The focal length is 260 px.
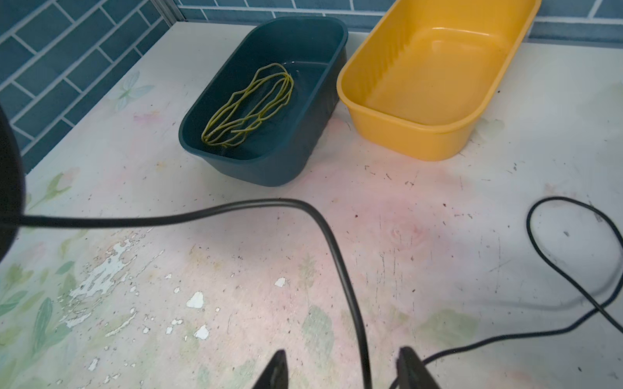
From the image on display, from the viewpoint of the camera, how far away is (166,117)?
507mm

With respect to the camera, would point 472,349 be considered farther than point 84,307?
No

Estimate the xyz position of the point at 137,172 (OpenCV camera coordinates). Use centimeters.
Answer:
(-27.2, -3.1, 45.3)

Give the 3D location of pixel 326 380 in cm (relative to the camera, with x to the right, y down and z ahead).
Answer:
(1.4, 15.4, 22.2)

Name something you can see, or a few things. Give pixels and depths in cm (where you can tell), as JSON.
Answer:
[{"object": "dark teal tub", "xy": [315, 101], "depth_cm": 31.7}, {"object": "cable", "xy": [339, 266]}]

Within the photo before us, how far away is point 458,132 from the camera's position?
24.0cm

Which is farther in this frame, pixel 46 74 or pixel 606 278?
pixel 46 74

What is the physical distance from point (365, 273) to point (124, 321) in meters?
0.283

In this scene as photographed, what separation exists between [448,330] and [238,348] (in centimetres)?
19.9

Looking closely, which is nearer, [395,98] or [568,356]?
[568,356]

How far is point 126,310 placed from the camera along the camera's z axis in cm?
32.7

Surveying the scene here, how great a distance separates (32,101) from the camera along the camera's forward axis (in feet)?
1.907

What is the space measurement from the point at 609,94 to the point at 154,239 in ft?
1.878

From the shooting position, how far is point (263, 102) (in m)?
0.433

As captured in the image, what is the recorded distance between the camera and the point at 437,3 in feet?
1.207

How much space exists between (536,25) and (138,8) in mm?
808

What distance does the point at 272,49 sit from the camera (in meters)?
0.444

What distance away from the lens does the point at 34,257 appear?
0.425 m
